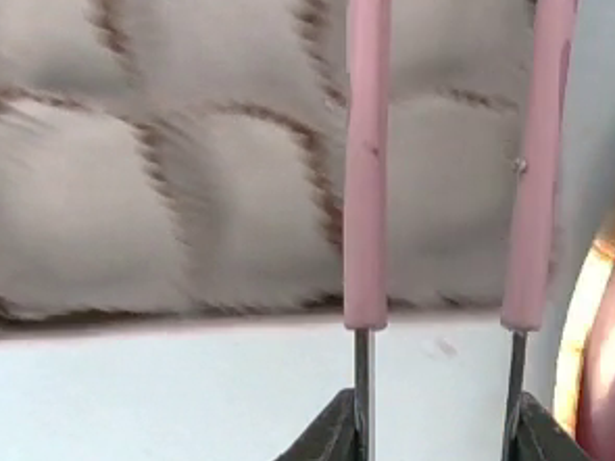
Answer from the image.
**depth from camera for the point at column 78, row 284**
28.2 cm

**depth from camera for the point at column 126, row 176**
27.8 cm

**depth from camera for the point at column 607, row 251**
23.8 cm

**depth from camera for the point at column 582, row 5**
25.1 cm

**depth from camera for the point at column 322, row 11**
23.4 cm

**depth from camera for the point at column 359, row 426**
12.0 cm

